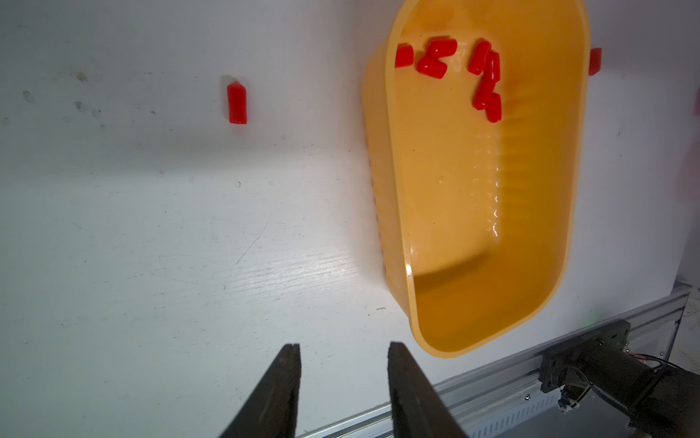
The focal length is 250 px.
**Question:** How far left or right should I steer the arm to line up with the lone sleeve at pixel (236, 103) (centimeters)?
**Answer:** The lateral move that lines the hand up with the lone sleeve at pixel (236, 103) is 7.2 cm left.

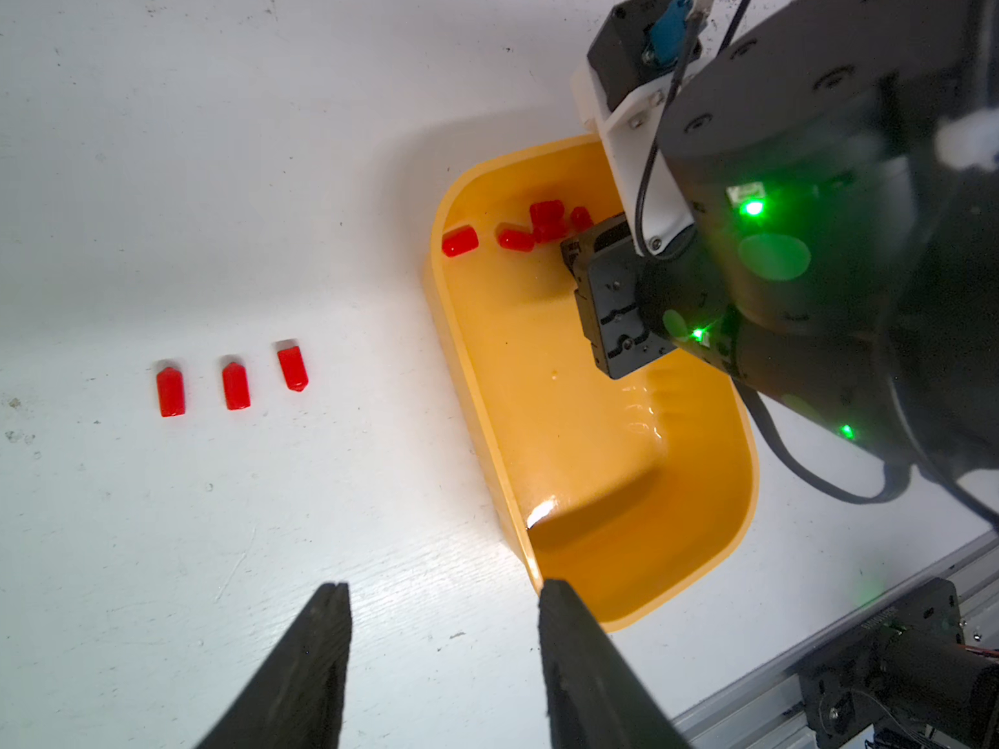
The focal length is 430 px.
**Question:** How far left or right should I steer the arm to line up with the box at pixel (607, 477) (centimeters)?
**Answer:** The lateral move that lines the hand up with the box at pixel (607, 477) is 11.2 cm right.

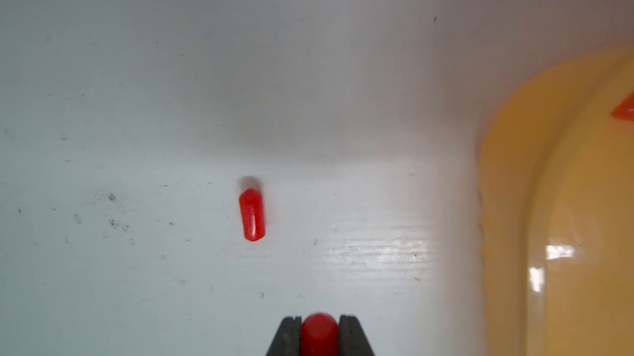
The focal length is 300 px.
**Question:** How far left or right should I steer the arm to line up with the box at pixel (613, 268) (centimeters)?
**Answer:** The lateral move that lines the hand up with the box at pixel (613, 268) is 13.6 cm right.

